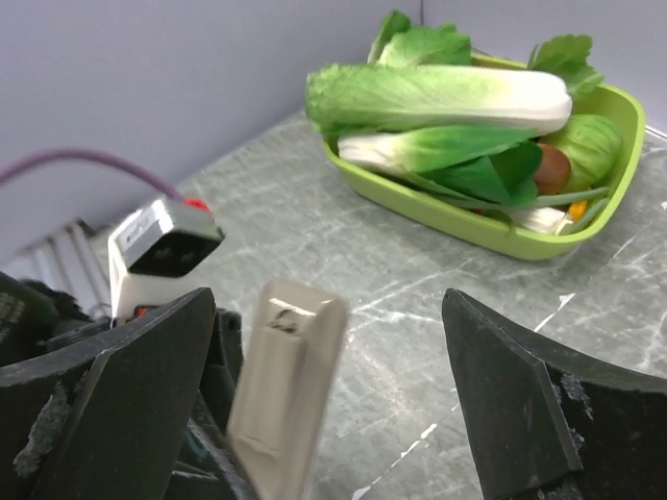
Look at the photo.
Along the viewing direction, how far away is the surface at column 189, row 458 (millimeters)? 202 millimeters
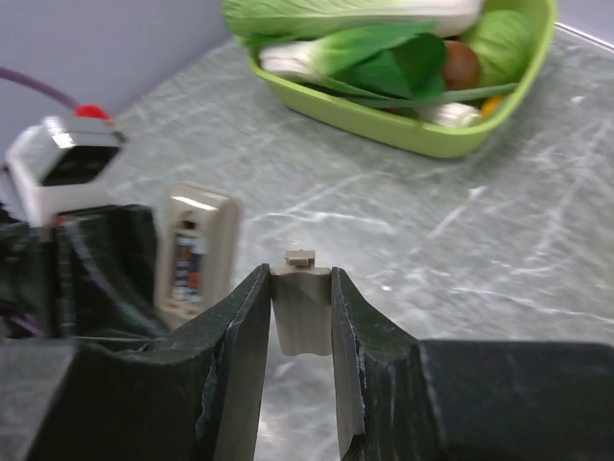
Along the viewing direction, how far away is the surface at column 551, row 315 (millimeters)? 374 millimeters
